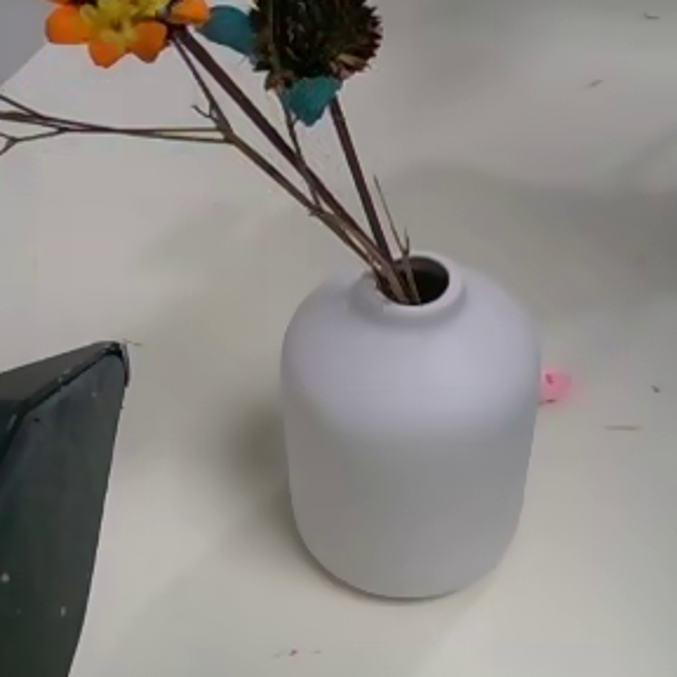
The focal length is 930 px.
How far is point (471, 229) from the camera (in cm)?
39.8
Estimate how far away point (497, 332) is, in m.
0.231
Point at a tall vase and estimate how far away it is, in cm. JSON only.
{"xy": [407, 400], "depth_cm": 22.3}
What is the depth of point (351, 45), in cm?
19.0
